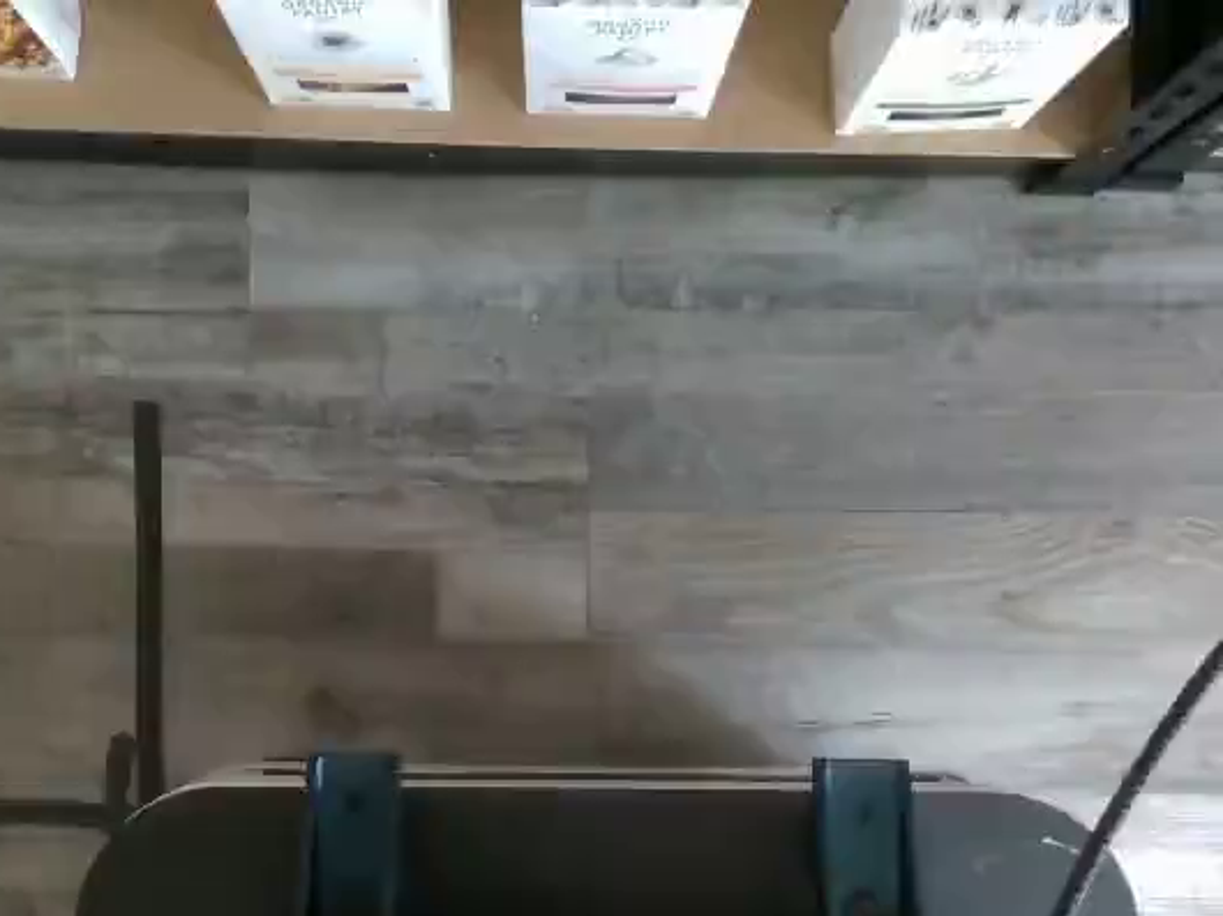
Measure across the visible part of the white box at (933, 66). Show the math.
Physical span ≈ 15.1 cm
Endpoints: (834, 66), (1085, 66)
Span in pixels = 1085 − 834 = 251 px
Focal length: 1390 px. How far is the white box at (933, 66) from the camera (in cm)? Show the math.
Distance from the camera = focal length × physical span / span in pixels = 1390 × 15.1 / 251 = 83.6 cm
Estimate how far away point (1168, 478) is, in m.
0.986
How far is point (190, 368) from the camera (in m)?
1.003
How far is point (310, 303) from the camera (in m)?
1.001
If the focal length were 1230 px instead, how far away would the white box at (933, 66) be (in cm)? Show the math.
Distance from the camera = focal length × physical span / span in pixels = 1230 × 15.1 / 251 = 74.0 cm
